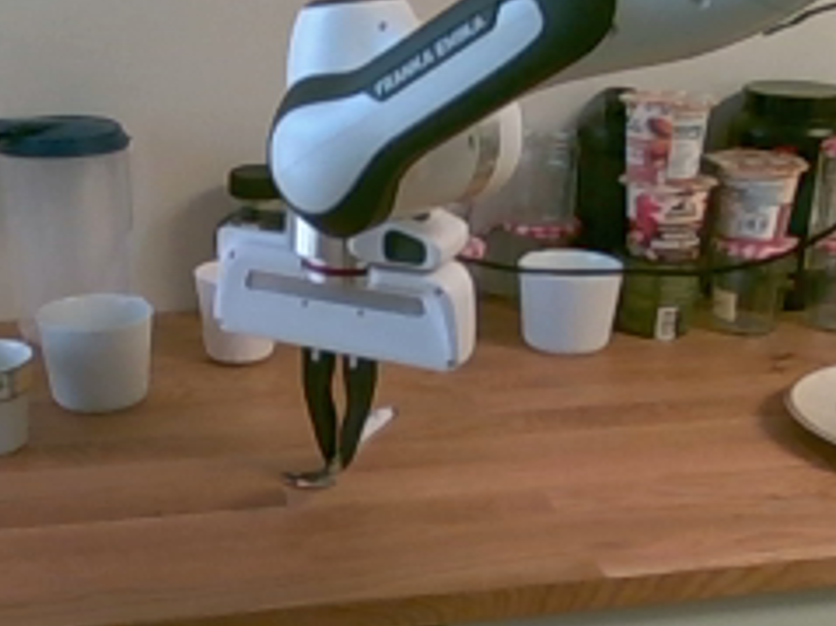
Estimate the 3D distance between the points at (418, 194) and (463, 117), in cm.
9.1
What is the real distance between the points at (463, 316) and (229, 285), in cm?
18.3
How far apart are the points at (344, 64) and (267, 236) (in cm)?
16.0
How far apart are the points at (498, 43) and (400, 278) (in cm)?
25.7
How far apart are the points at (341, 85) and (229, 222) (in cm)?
25.1
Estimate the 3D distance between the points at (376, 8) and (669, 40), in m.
0.25
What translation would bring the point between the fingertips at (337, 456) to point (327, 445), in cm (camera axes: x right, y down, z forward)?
-0.8, -0.8, -1.2
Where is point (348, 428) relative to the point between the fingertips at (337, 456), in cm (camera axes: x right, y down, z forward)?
0.8, -2.1, -2.7
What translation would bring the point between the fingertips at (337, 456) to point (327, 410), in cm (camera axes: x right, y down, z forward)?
-0.8, -3.4, -2.5
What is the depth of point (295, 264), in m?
1.03
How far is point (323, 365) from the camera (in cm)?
106.0
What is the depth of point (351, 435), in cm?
107.5
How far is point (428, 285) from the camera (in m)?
0.98
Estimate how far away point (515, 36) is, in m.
0.74
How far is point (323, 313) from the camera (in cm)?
103.3
